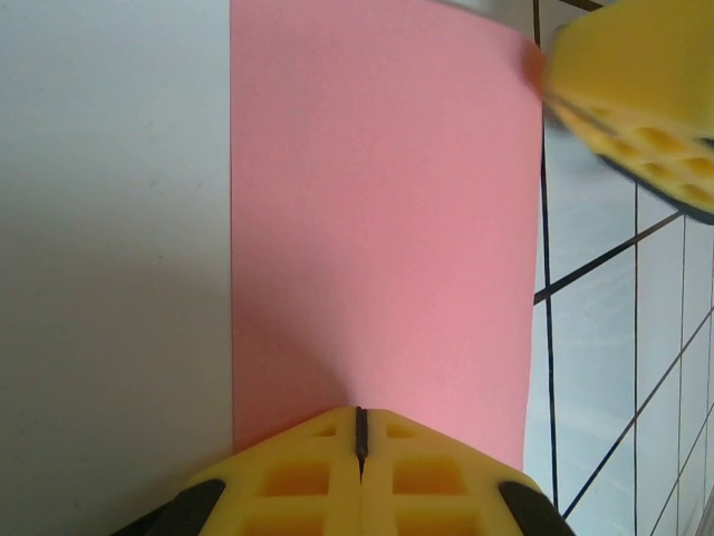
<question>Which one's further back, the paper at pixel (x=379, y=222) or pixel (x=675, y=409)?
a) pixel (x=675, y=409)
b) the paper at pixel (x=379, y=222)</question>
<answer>a</answer>
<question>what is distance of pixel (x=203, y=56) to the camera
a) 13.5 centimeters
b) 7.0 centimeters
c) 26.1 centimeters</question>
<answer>b</answer>
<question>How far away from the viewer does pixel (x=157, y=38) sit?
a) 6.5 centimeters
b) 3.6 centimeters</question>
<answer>a</answer>
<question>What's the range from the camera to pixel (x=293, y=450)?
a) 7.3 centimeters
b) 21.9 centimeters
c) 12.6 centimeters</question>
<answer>a</answer>
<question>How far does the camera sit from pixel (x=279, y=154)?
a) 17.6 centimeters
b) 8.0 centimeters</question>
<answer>b</answer>
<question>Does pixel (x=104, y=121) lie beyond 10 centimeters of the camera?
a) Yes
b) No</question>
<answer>b</answer>
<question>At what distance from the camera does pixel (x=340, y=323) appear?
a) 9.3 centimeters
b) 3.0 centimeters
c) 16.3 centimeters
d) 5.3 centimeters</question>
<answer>a</answer>
